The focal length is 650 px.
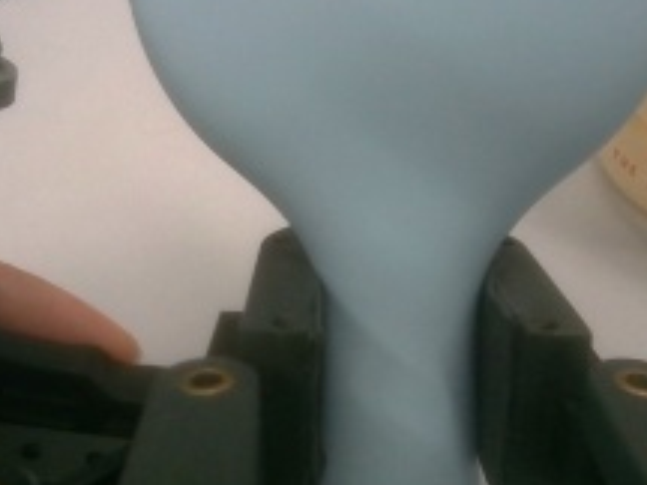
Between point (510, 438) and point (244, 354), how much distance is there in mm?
34

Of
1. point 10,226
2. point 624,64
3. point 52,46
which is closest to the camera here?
point 624,64

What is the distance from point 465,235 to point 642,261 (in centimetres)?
15.8

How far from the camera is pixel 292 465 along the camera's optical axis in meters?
0.08

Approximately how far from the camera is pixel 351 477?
8.8 centimetres

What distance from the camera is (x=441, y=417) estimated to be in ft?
0.29

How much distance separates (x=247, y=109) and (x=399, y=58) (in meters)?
0.02

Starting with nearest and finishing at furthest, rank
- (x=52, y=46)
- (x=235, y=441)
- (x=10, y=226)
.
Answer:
(x=235, y=441) < (x=10, y=226) < (x=52, y=46)

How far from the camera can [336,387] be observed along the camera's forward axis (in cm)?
8.9

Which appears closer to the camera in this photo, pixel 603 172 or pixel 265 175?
pixel 265 175

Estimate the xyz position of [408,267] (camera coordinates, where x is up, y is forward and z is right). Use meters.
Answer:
(-0.003, 0.086, 0.011)

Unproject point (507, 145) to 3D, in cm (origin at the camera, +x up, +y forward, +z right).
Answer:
(1.3, 8.4, 2.4)

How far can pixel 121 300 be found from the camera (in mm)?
237

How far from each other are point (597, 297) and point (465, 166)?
14.8 centimetres

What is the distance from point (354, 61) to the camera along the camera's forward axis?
0.262 ft

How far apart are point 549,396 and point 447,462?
0.02 meters

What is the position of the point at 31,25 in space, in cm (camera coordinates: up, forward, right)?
(12.7, 37.7, -17.1)

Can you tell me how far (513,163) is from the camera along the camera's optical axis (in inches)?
3.33

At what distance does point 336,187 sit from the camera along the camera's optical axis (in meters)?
0.09

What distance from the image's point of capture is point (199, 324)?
0.741 feet

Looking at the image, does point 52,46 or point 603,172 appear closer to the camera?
point 603,172

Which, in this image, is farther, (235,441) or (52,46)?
(52,46)

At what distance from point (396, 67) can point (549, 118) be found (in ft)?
0.07
